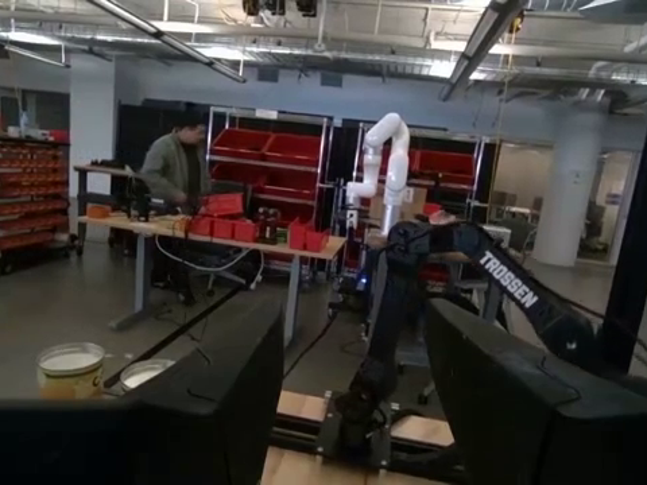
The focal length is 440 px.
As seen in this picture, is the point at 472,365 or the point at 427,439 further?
the point at 427,439

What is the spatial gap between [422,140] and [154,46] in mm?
3396

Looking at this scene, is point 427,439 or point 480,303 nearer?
point 427,439

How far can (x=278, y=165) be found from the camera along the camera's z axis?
4266 mm

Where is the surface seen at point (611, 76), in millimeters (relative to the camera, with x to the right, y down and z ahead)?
(2842, -1644, 4284)

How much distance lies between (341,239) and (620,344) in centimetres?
247.1

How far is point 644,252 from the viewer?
0.60 metres

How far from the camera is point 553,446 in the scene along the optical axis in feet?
0.19

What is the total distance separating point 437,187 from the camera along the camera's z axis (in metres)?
3.89

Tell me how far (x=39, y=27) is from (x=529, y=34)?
5.13 m

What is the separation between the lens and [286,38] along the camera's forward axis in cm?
465.4

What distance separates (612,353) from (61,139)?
5634 mm

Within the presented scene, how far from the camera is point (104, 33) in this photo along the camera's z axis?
4.82 meters

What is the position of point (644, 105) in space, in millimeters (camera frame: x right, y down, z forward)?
(3749, -1595, 5052)

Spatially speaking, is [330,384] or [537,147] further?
[537,147]

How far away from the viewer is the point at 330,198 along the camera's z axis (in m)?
3.92

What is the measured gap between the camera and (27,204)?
14.906 ft

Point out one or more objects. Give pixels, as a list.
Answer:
- person (174,169)
